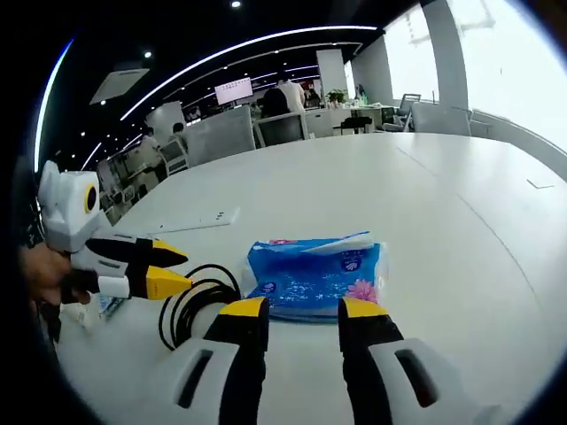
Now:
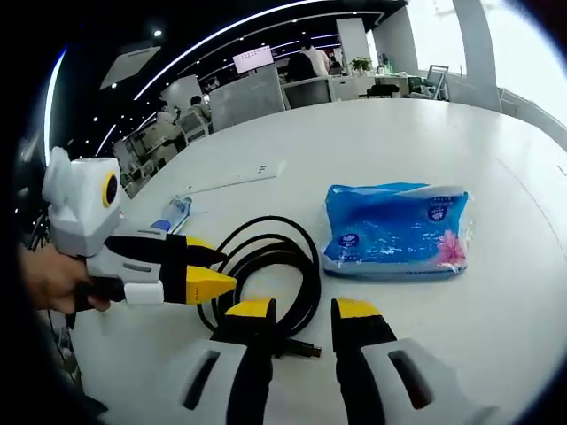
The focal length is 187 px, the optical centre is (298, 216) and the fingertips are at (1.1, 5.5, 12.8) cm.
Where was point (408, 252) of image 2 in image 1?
[316, 300]
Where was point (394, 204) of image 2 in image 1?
[305, 259]
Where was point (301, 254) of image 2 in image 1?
[234, 295]
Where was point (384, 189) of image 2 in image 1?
[300, 245]
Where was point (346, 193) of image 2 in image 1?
[264, 250]
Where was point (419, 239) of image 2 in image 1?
[328, 288]
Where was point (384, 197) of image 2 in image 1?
[294, 254]
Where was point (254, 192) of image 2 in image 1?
[209, 238]
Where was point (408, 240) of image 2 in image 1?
[317, 289]
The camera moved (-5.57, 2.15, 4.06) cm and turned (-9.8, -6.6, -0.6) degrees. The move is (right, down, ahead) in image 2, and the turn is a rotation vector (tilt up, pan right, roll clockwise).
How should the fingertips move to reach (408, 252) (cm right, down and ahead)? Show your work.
In image 1: (316, 300)
Lens distortion: too large to triangulate
Depth ≈ 13.5 cm
Right of the camera ≈ 9.3 cm
Down from the camera ≈ 3.0 cm
Offset = (right, down, depth) − fingertips = (9.3, 3.0, 13.5) − (1.1, 5.5, 12.8) = (8.2, -2.5, 0.7) cm
Is that point where the fingertips would close? no
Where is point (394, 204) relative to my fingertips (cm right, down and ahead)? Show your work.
In image 1: (305, 259)
Lens distortion: too large to triangulate
Depth ≈ 14.6 cm
Right of the camera ≈ 8.3 cm
Down from the camera ≈ -1.0 cm
Offset = (right, down, depth) − fingertips = (8.3, -1.0, 14.6) − (1.1, 5.5, 12.8) = (7.2, -6.5, 1.8) cm
Is that point where the fingertips would close? no
